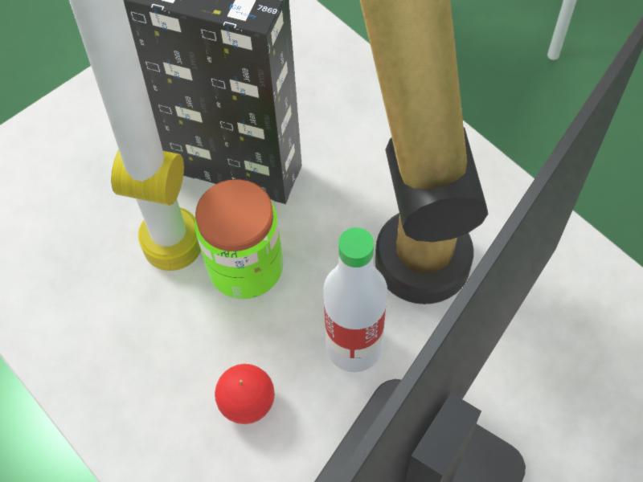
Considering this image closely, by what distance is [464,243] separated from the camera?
0.985 m

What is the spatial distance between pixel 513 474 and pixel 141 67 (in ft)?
1.796

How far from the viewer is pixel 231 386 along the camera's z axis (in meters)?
0.893

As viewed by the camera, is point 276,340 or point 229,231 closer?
point 229,231

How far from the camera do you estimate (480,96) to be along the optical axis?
7.145ft

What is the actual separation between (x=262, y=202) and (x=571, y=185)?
0.346 m

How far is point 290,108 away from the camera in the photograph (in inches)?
37.50

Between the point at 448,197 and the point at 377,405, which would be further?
the point at 377,405

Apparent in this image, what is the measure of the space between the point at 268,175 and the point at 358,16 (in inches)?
55.09

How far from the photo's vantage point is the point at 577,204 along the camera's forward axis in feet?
6.653

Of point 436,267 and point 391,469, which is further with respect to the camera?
point 436,267

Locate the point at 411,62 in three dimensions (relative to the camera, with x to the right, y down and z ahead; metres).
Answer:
(0.066, -0.130, 0.657)

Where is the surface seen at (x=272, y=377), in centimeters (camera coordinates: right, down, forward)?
(-5.1, 14.4, 95.4)

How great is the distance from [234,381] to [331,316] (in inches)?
4.93

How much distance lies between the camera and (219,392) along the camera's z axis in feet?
2.949

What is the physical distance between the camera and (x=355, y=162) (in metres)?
1.081

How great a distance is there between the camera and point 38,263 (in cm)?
102.6
